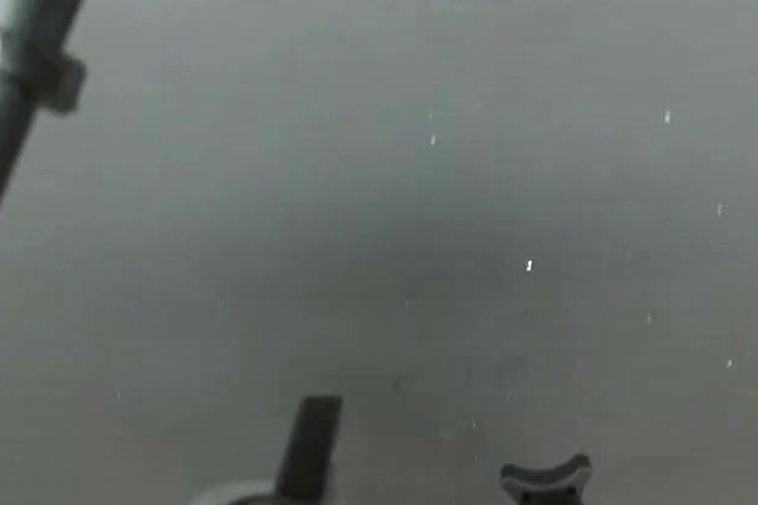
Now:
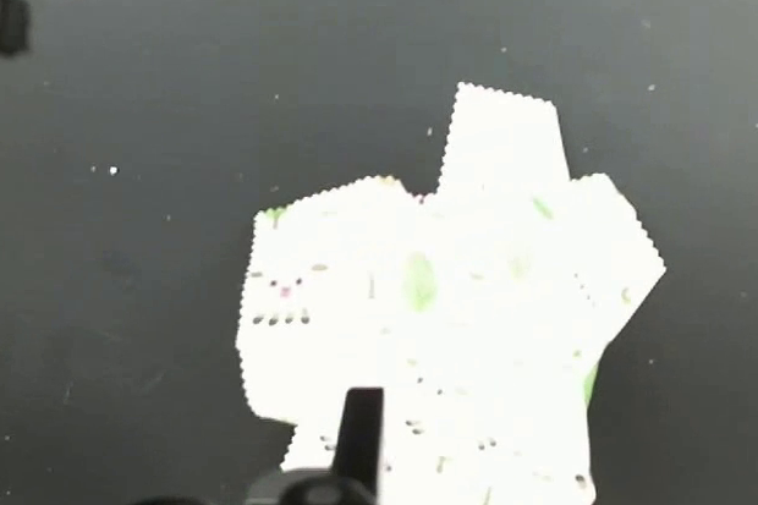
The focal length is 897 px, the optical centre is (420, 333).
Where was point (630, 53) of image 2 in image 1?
out of view
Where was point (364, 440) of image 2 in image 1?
on the gripper
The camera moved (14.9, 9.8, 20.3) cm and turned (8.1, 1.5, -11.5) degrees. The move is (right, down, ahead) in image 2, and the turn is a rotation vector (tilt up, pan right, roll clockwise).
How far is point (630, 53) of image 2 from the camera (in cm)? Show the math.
In image 1: out of view, so can't triangulate
Depth by eye ≈ 27.8 cm
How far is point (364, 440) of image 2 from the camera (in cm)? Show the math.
In image 1: it moves with the camera, so can't triangulate
Depth by eye ≈ 13.9 cm
